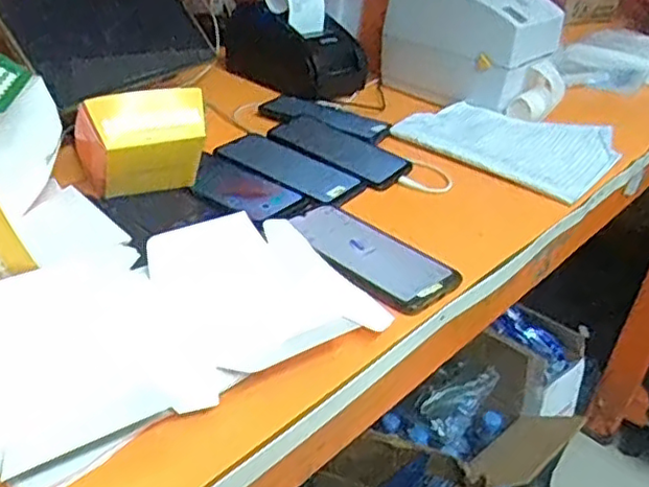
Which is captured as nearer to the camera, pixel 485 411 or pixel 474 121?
pixel 474 121

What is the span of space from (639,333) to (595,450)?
0.919ft

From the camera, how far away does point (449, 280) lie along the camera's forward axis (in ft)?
1.926

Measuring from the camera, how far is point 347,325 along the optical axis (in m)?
0.509

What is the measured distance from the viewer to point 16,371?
1.487 ft

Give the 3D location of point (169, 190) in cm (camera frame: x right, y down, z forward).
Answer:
(-15.2, -5.2, 66.8)

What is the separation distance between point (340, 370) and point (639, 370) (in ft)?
3.907

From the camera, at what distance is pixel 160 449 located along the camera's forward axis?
0.417 meters

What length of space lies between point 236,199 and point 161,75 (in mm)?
250

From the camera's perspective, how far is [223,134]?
33.31 inches

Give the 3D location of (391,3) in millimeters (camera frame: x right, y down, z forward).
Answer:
(102, -366, 1036)

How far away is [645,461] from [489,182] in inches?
39.55

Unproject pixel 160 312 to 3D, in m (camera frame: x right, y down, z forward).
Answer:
(-0.123, 0.052, 0.509)

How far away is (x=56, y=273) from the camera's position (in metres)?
0.536

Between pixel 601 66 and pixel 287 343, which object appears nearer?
pixel 287 343

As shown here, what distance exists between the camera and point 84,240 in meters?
0.572

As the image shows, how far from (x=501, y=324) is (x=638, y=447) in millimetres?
561

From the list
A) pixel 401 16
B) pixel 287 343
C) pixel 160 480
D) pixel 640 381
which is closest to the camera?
pixel 160 480

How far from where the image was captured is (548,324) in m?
1.208

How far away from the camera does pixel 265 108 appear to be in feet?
2.843

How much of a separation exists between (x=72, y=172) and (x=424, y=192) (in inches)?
14.42

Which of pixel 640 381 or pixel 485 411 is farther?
pixel 640 381

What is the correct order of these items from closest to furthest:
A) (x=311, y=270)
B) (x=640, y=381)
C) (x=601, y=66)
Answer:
(x=311, y=270) < (x=601, y=66) < (x=640, y=381)
